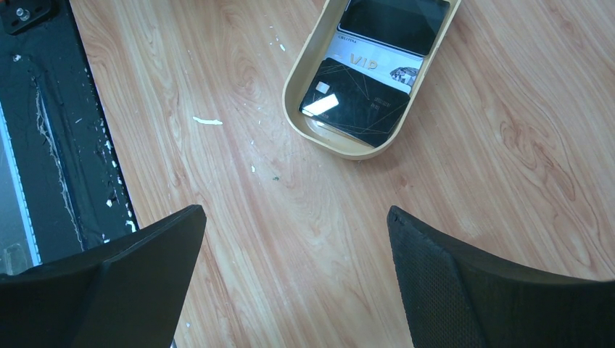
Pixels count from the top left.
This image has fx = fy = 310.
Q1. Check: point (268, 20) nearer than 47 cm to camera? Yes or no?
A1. Yes

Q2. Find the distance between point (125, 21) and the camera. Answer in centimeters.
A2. 35.4 cm

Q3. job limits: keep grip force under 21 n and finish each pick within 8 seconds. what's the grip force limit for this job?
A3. under 21 n

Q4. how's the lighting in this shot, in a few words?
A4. fairly bright, with some glare

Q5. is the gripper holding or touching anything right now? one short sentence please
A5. no, the gripper is open and isn't holding anything.

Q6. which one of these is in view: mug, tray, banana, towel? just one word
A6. tray

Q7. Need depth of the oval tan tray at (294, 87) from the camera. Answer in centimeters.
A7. 27.2 cm

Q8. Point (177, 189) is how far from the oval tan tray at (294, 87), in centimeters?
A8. 15.9 cm

